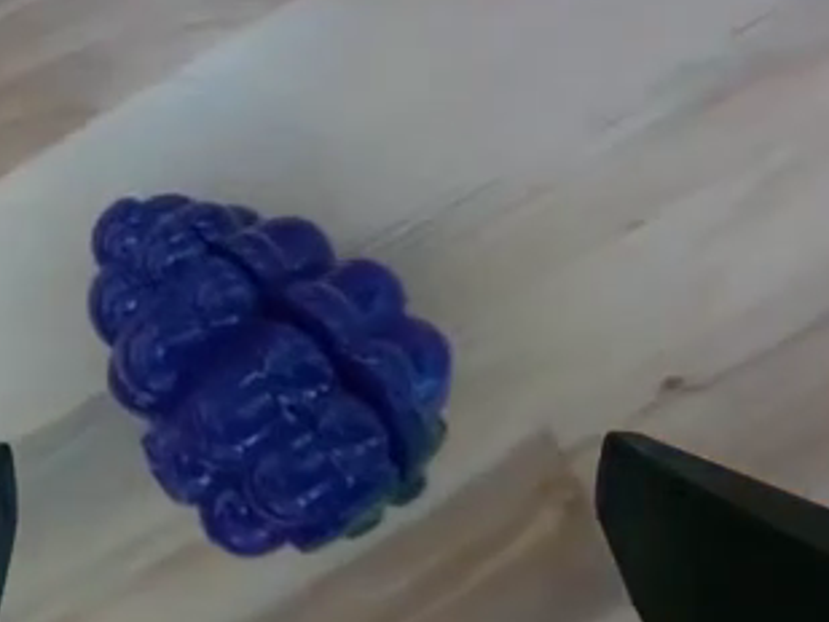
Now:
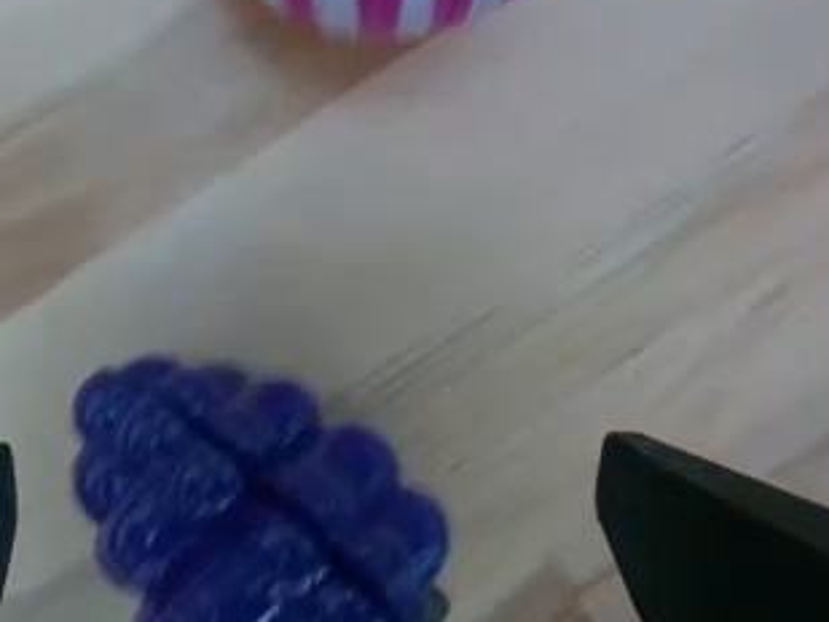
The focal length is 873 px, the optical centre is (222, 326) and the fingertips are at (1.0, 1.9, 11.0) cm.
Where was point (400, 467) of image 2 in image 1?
[407, 299]
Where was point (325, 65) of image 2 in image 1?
out of view
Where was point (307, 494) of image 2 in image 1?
[317, 308]
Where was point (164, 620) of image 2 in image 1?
[171, 434]
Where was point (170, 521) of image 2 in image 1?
[181, 335]
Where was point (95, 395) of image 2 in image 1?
[114, 223]
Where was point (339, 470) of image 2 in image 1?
[349, 289]
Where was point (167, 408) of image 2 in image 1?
[186, 231]
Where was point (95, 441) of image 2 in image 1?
[113, 263]
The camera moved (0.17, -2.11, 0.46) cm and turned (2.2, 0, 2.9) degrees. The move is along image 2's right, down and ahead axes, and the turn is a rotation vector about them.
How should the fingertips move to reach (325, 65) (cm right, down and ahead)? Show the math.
Same point in image 1: out of view, so can't triangulate
Estimated depth ≈ 14.9 cm
Right of the camera = (x − centre x) × depth / focal length = (325 − 222) × 14.9 / 873 = 1.8 cm
Down from the camera = (y − centre y) × depth / focal length = (65 − 326) × 14.9 / 873 = -4.5 cm
Offset = (right, down, depth) − fingertips = (1.8, -4.5, 14.9) − (1.0, 1.9, 11.0) = (0.8, -6.4, 3.9) cm
If I closed now, would that point be between the fingertips? no
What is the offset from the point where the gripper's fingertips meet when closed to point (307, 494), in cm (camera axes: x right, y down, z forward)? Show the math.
Same point in image 1: (317, 308)
Lens distortion: small
Corrected for the turn = (317, 308) rotated by (-2.2, 0, -2.9) degrees = (317, 337)
Disparity in y = 337 − 494 = -157 px
Pixels from centre = 337 − 326 = 11 px
Depth = (focal length × move down − pixels from centre × move ahead) / disparity = (873 × (-2.11) − 11 × 0.46) / (-157) = (-1842.03 − 5.06) / (-157) = -1847.09 / (-157) = 11.8 cm
Right of the camera = (x − centre x) × depth / focal length = (307 − 222) × 11.8 / 873 = 1.1 cm
Down from the camera = (y − centre y) × depth / focal length = (494 − 326) × 11.8 / 873 = 2.3 cm
Offset = (right, down, depth) − fingertips = (1.1, 2.3, 11.8) − (1.0, 1.9, 11.0) = (0.1, 0.4, 0.8) cm
If I closed now, would that point be between the fingertips? maybe
